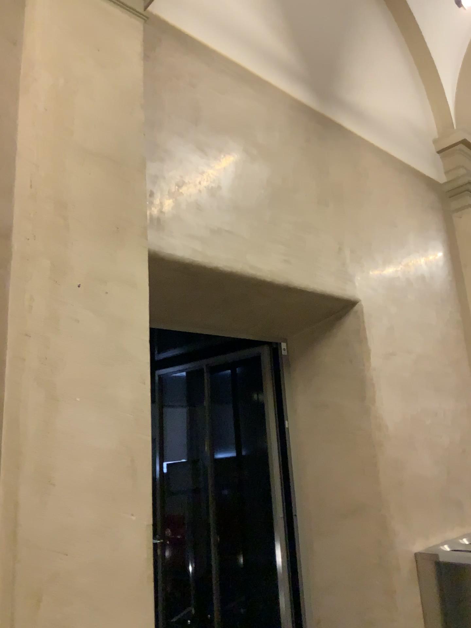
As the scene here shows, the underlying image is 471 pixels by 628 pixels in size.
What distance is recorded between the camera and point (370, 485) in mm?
3500

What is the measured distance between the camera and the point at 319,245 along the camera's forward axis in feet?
11.9

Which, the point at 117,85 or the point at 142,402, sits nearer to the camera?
the point at 142,402

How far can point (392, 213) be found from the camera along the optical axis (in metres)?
4.48

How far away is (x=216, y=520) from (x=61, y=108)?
3.22m

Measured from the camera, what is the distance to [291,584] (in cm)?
358

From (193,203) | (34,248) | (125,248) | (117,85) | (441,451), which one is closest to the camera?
(34,248)

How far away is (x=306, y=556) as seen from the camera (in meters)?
3.61

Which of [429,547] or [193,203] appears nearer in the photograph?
[193,203]

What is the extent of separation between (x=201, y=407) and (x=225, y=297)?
1.52m

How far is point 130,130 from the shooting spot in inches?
98.0

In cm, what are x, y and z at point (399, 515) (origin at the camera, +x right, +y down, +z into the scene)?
(112, 140, 351)

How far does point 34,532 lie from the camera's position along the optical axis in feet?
5.81

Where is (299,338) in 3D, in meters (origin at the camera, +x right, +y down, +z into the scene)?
(0.49, 0.24, 3.94)

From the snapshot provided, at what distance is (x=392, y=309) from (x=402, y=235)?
2.59 ft

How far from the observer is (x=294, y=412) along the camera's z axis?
3875 mm

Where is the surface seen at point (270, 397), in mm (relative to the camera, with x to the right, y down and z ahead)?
(270, 688, 3967)

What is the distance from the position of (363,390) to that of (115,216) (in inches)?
86.6

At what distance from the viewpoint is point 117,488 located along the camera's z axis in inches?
79.0

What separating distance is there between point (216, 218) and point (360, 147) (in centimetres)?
200

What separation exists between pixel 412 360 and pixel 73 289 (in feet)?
9.68

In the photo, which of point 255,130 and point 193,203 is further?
point 255,130

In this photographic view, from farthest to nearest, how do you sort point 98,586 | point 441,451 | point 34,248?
point 441,451, point 34,248, point 98,586
